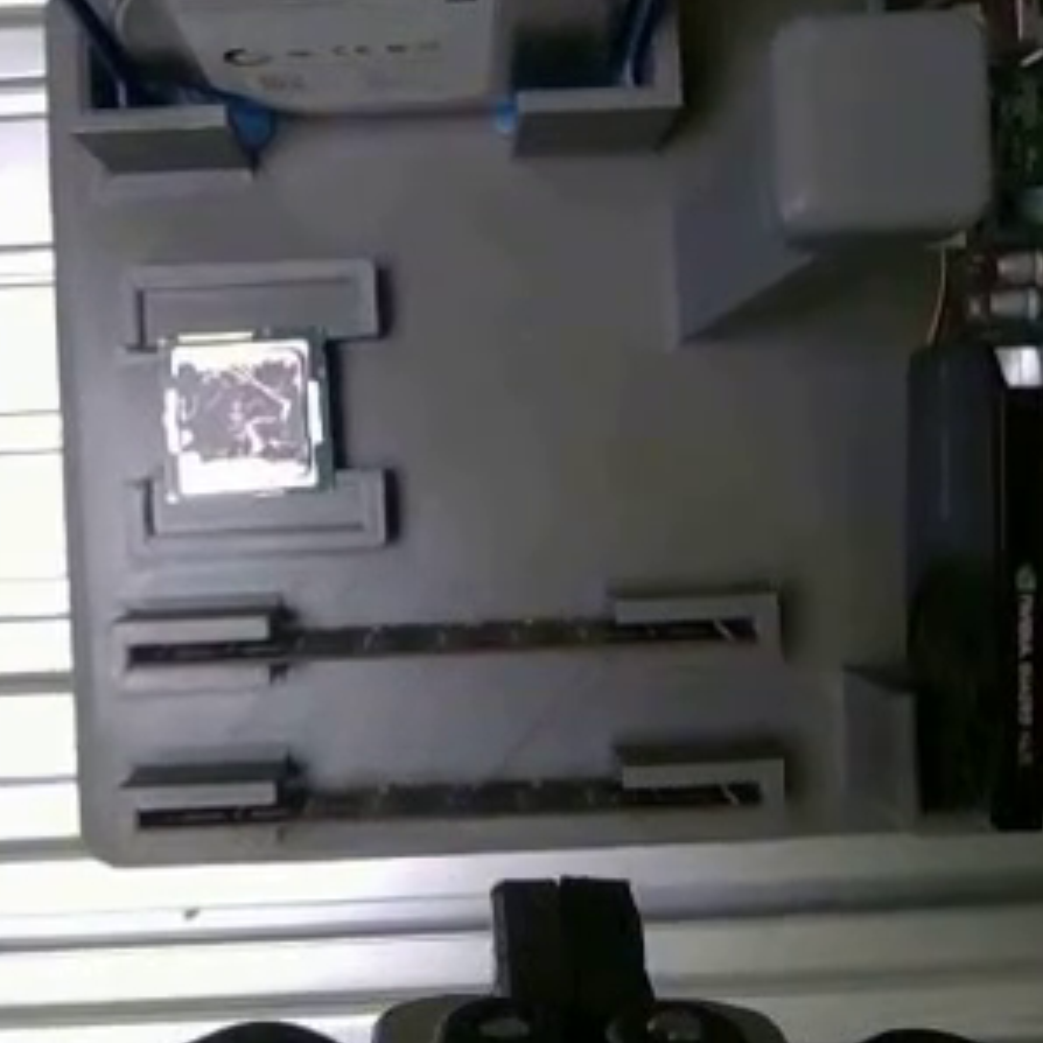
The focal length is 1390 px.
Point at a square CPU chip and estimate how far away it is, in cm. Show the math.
Location: (243, 397)
Edge pixels: (242, 337), (249, 495)
Size in the image = √((249 − 242)² + (495 − 337)²) = 158 px
Actual size ≈ 3.5 cm
Distance from the camera = focal length × actual size ÷ size in the image = 1390 × 3.5 ÷ 158 = 30.8 cm
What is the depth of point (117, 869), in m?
0.328
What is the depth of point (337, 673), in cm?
32.0
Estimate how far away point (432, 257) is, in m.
0.319
